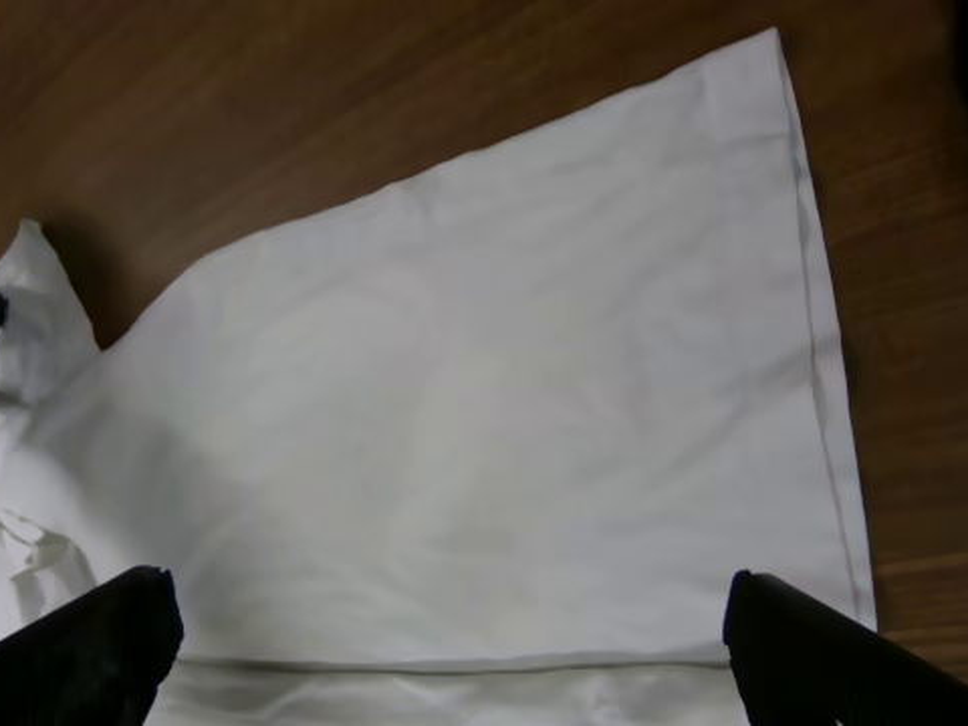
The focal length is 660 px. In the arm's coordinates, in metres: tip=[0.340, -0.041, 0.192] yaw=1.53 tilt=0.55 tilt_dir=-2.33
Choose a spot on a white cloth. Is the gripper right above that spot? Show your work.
White cloth: at (454, 426)
Going straight down, the gripper lands at: (653, 413)
Gap right in the picture ≈ -0.094 m
Gap up in the picture ≈ -0.014 m
Picture right, in the arm's axes = (cos(yaw), sin(yaw)) = (cos(1.53), sin(1.53)) = (0.041, 0.999)
Picture up, in the arm's axes = (-sin(yaw), cos(yaw)) = (-0.999, 0.041)
Move = gap right * picture right + gap up * picture up = -0.094 * (0.041, 0.999) + (-0.014) * (-0.999, 0.041) = (0.010, -0.094) m
New position = tip + move = (0.340, -0.041) + (0.010, -0.094) = (0.350, -0.135) m
Distance to move = sqrt(0.010^2 + (-0.094)^2) = 0.095 m
Lined up (within 0.02 m)? 0.095 >= 0.02, so no
